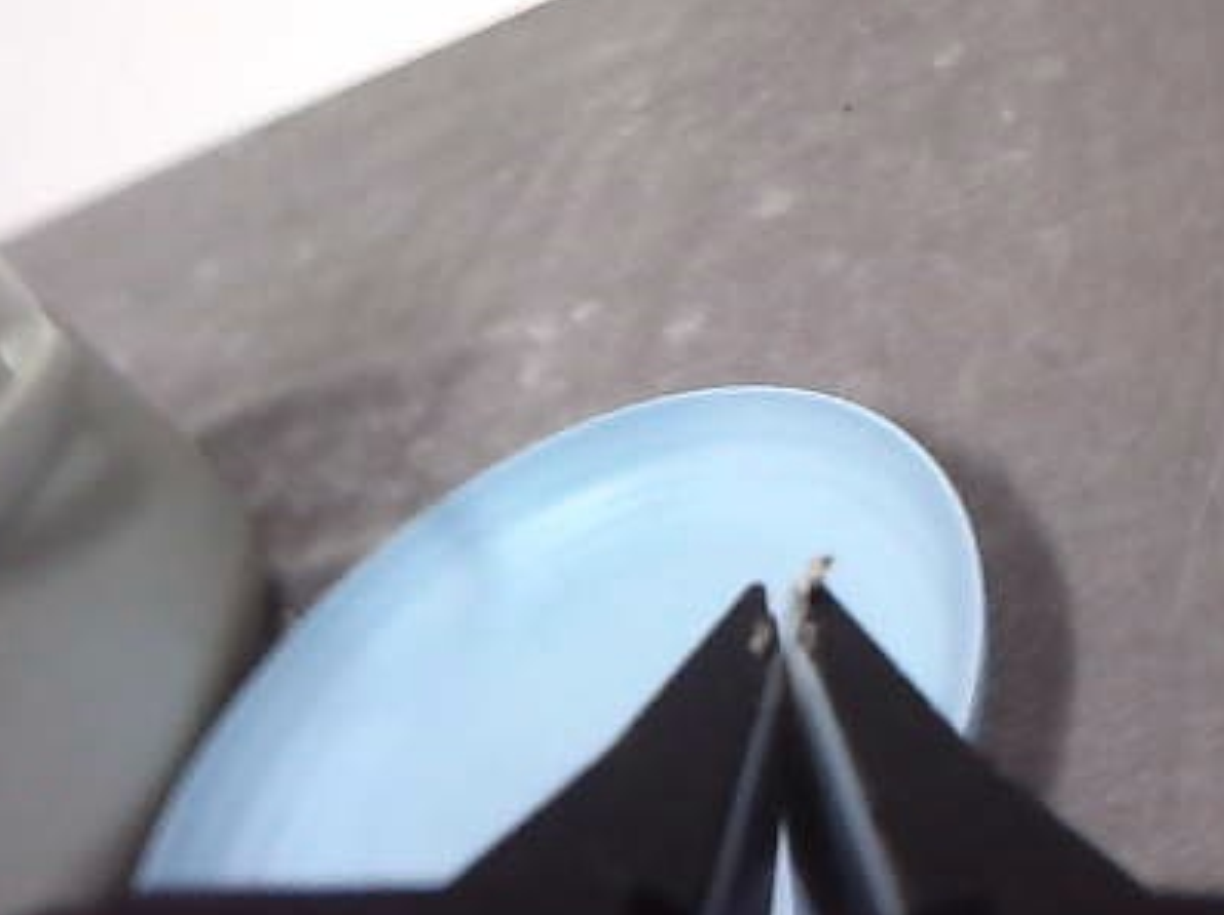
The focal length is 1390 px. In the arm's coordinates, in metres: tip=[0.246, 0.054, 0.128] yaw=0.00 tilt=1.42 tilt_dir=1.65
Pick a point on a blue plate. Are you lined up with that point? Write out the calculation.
Blue plate: at (516, 666)
Going straight down, the gripper lands: below the image
Gap right in the image ≈ -0.125 m
Gap up in the image ≈ 0.152 m
Image right, in the arm's axes = (cos(yaw), sin(yaw)) = (cos(0.00), sin(0.00)) = (1.000, 0.000)
Image up, in the arm's axes = (-sin(yaw), cos(yaw)) = (0.000, 1.000)
Move = gap right * image right + gap up * image up = -0.125 * (1.000, 0.000) + 0.152 * (0.000, 1.000) = (-0.125, 0.152) m
Goal = tip + move = (0.246, 0.054) + (-0.125, 0.152) = (0.121, 0.206) m
Length of the move = sqrt((-0.125)^2 + 0.152^2) = 0.197 m
Lined up (within 0.02 m)? 0.197 >= 0.02, so no
